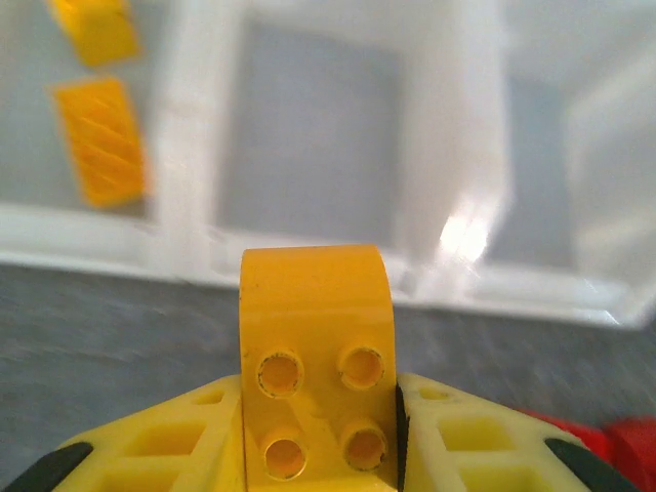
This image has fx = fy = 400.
Q: From this vantage point, how far off is the point at x=448, y=168 in centimetres?
A: 18.2 centimetres
Q: How far into the scene is the yellow brick @ x=316, y=328, counting from the camera in centimetres?
A: 8.1 centimetres
Q: What distance is there between the point at x=439, y=406 and the yellow brick @ x=316, y=328 in centimetres?
A: 2.7 centimetres
Q: What is the direct line distance between the point at x=31, y=293 and the point at x=491, y=213 in centimetres?
A: 21.8 centimetres
Q: Checking: how far is the point at x=443, y=315 from my camera right now in centimetres?
A: 23.2 centimetres
